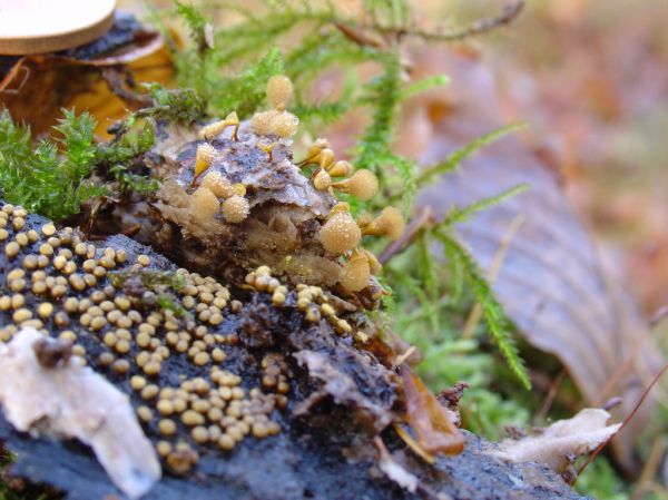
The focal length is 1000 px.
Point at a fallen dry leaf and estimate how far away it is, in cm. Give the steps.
Location: (538, 248)
Edges: (424, 58), (631, 466)
Size in pixels = √((631 - 424)² + (466 - 58)²) = 458 px
Actual size ≈ 5.2 cm
Distance from the camera = focal length × actual size / size in pixels = 1000 × 5.2 / 458 = 11.4 cm
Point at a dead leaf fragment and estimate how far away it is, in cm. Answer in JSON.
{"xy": [561, 440], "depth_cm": 7.4}
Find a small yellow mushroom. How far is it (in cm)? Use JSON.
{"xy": [359, 185], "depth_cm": 7.3}
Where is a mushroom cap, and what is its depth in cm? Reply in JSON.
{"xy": [340, 233], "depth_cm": 6.7}
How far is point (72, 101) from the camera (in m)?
0.09
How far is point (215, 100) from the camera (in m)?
0.08
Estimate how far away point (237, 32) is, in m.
0.10
